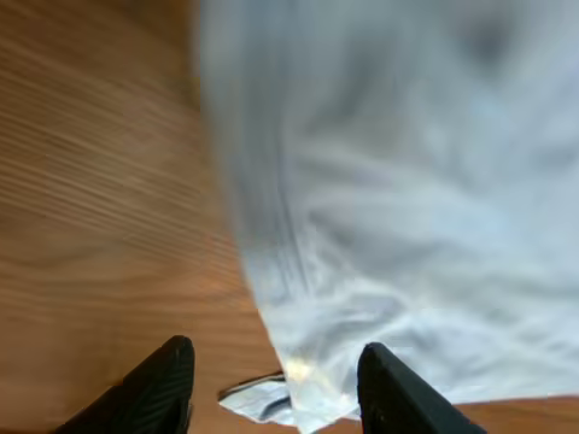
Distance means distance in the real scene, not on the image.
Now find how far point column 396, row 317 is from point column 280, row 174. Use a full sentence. In the real scene, point column 280, row 174 and point column 396, row 317 are separated by 97mm, point to point.
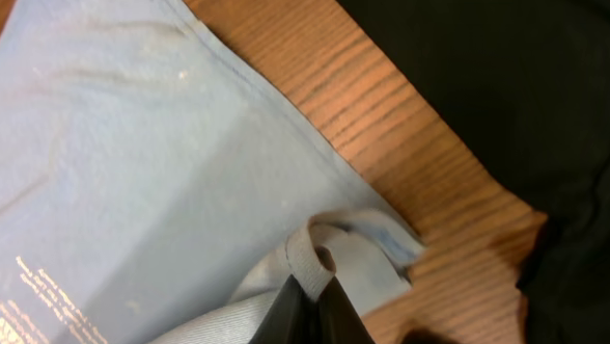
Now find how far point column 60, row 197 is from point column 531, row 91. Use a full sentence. In the real scene, point column 531, row 91 and point column 60, row 197 are separated by 353mm, point to point.
